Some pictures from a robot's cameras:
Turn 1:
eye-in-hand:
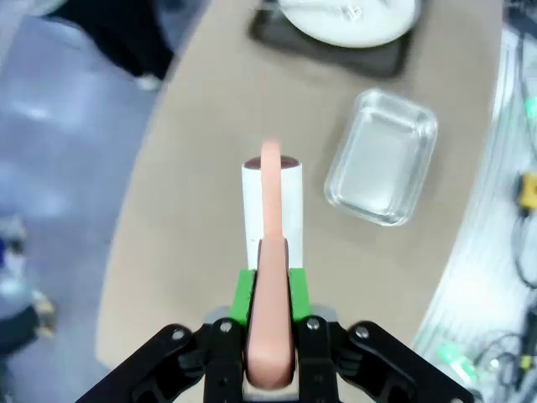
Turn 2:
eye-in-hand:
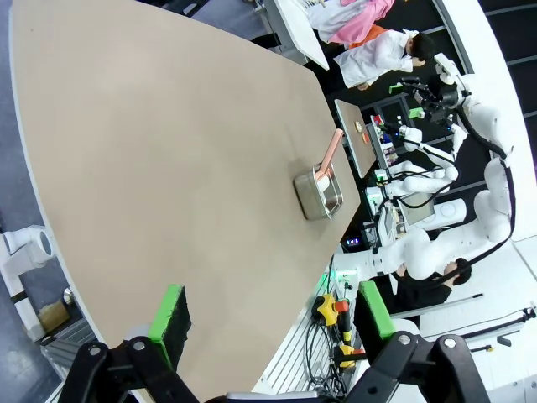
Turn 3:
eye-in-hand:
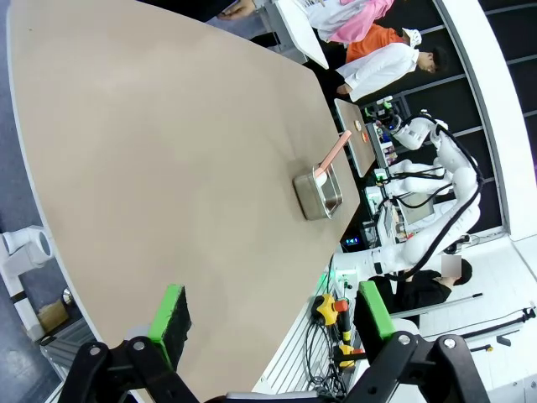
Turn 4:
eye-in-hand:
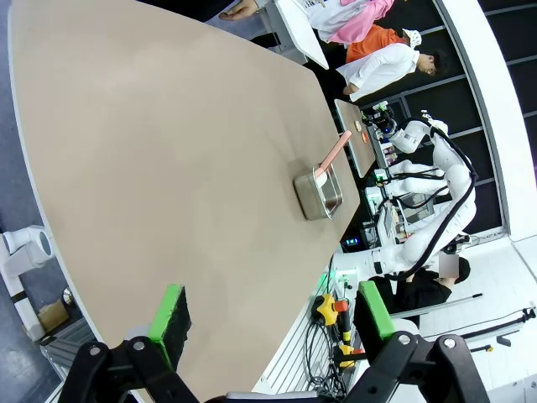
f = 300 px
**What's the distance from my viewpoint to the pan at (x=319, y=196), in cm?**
From the viewpoint of this photo, the pan at (x=319, y=196) is 65.2 centimetres away.

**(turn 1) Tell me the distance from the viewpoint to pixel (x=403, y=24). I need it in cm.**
Seen from the camera, pixel (x=403, y=24) lies at a depth of 43.4 centimetres.

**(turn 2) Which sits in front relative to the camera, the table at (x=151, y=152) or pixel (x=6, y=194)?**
Comparing the table at (x=151, y=152) with pixel (x=6, y=194), the nearer to the camera is the table at (x=151, y=152).

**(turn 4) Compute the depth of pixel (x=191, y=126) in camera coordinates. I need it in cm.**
From where the picture was taken, pixel (x=191, y=126) is about 42.3 centimetres away.

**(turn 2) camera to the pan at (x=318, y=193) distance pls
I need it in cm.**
Measured from the camera, the pan at (x=318, y=193) is 65.2 centimetres away.

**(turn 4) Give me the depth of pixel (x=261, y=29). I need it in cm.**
Pixel (x=261, y=29) sits 384.9 centimetres from the camera.

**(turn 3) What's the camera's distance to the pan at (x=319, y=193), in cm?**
The scene depth at the pan at (x=319, y=193) is 65.0 centimetres.

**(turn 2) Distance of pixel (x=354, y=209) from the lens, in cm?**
Measured from the camera, pixel (x=354, y=209) is 114.0 centimetres away.

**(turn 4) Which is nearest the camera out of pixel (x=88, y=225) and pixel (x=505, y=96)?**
Between pixel (x=505, y=96) and pixel (x=88, y=225), the nearer to the camera turns out to be pixel (x=88, y=225).

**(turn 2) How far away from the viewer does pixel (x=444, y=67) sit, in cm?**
The photo places pixel (x=444, y=67) at a depth of 60.3 centimetres.

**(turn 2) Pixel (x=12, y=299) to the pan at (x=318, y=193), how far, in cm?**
The distance separating pixel (x=12, y=299) and the pan at (x=318, y=193) is roughly 100.3 centimetres.

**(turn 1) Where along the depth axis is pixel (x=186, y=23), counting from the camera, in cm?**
Pixel (x=186, y=23) is at a depth of 141.5 centimetres.

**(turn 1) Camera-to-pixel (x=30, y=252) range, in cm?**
The distance from the camera to pixel (x=30, y=252) is 166.8 centimetres.

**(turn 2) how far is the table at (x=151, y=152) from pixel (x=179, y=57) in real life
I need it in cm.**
From pixel (x=179, y=57) to the table at (x=151, y=152) it is 19.4 centimetres.

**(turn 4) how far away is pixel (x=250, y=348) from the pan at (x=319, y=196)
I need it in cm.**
In the real scene, the pan at (x=319, y=196) and pixel (x=250, y=348) are separated by 36.1 centimetres, point to point.

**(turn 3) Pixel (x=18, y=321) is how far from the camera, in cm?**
The range from the camera to pixel (x=18, y=321) is 71.9 centimetres.

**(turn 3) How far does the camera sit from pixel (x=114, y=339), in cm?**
Relative to the camera, pixel (x=114, y=339) sits at a depth of 24.1 centimetres.

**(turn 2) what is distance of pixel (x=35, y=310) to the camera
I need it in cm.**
Pixel (x=35, y=310) is at a depth of 78.4 centimetres.

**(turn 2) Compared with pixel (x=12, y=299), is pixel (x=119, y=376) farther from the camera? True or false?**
false

